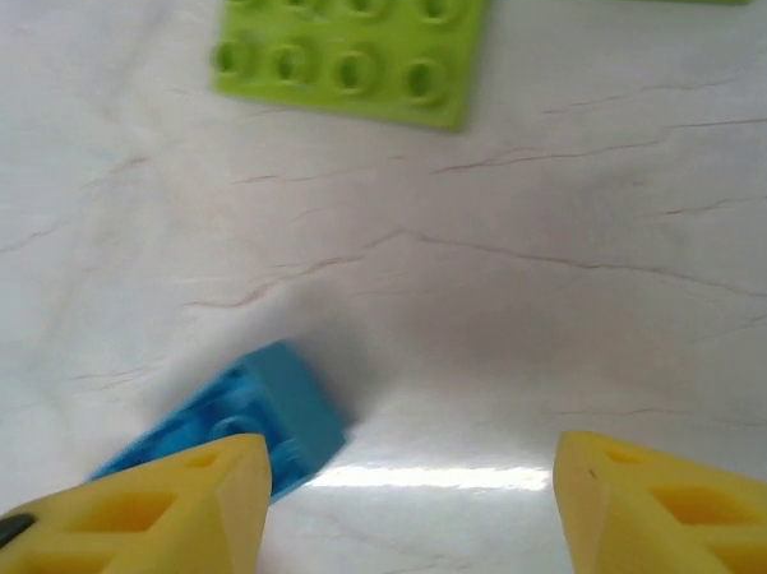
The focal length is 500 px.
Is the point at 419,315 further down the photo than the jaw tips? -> No.
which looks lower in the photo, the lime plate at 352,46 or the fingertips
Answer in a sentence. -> The fingertips are lower in the photo.
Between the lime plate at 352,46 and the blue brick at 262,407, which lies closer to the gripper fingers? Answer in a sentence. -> The blue brick is the closer one.
